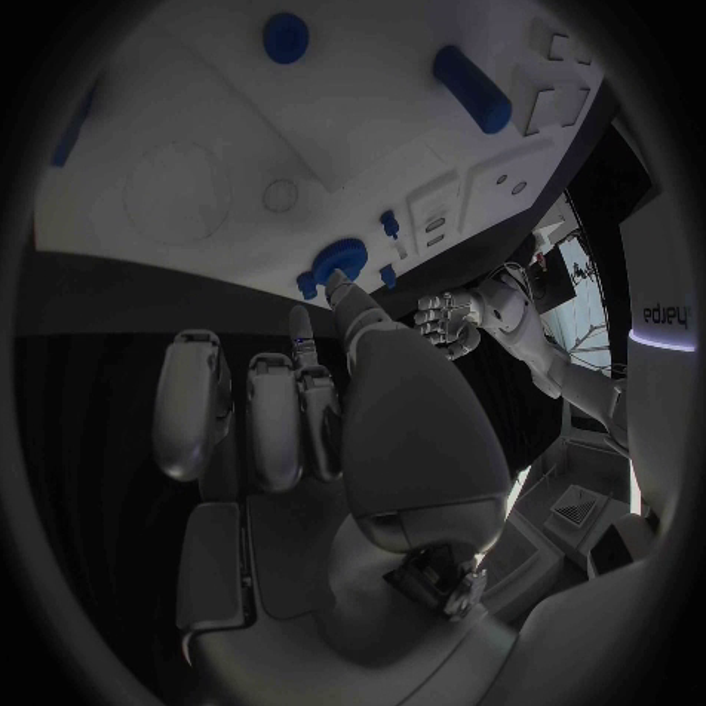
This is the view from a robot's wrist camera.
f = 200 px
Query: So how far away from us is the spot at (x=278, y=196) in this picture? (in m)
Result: approx. 0.117 meters
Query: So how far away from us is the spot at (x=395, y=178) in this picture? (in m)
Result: approx. 0.138 meters
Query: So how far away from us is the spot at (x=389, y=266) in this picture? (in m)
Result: approx. 0.290 meters
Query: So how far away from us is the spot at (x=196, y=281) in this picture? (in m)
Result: approx. 0.147 meters
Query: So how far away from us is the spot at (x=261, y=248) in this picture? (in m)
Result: approx. 0.155 meters
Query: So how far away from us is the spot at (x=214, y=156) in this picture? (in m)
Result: approx. 0.071 meters
